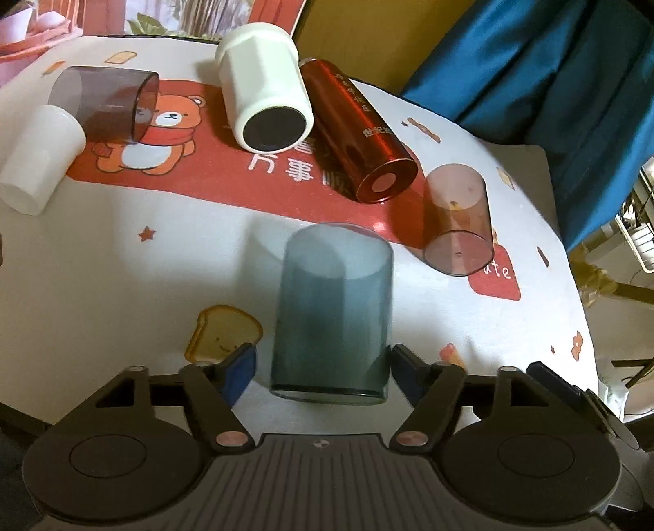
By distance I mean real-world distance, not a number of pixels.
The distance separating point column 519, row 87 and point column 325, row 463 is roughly 58 cm.
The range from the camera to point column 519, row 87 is 36 cm.
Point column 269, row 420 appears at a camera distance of 16 cm.
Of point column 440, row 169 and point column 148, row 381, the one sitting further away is point column 440, row 169.
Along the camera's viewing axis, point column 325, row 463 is 5 cm out.
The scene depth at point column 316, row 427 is 17 cm.
